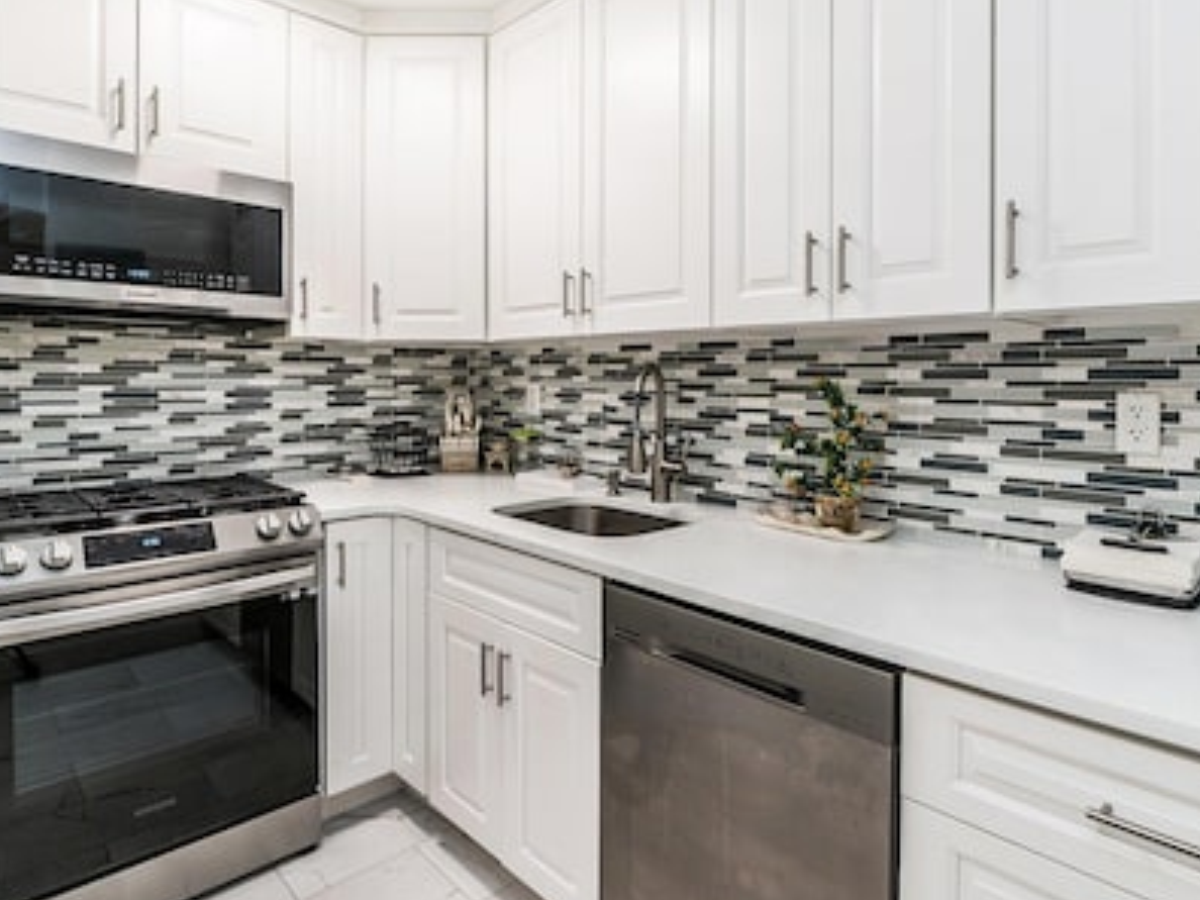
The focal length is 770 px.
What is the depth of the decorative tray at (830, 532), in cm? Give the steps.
Endpoints: (752, 517), (893, 533)
Physical size ≈ 33.8 cm
Size in pixels = √((893 - 752)² + (533 - 517)²) = 142 px
Depth = focal length · physical size / size in pixels = 770 · 33.8 / 142 = 183.3 cm
